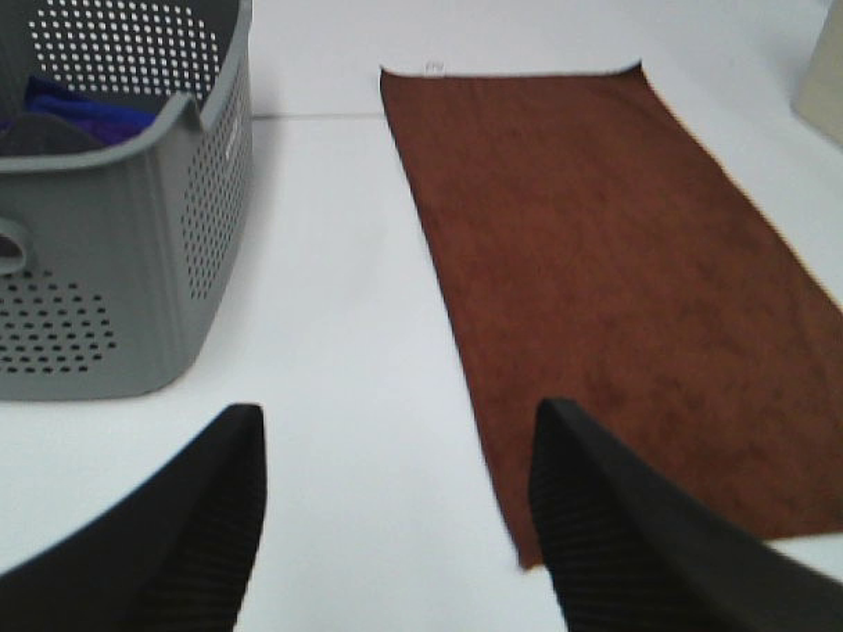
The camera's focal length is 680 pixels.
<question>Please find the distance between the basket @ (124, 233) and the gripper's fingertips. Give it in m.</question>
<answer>0.281 m</answer>
